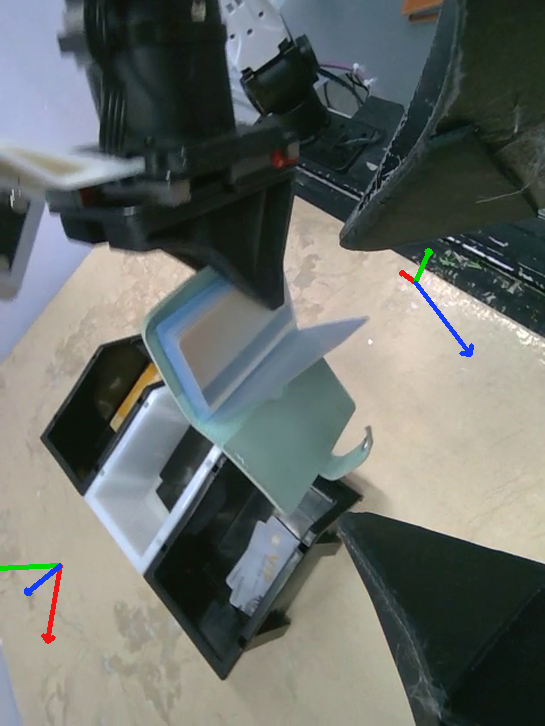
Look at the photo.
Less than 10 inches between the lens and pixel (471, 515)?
No
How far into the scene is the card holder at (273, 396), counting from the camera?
10.6 inches
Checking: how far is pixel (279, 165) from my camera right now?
8.1 inches
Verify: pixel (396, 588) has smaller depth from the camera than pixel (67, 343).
Yes
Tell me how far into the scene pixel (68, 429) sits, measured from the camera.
22.1 inches
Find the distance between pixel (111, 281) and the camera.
28.2 inches
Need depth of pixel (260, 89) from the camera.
19.9 inches
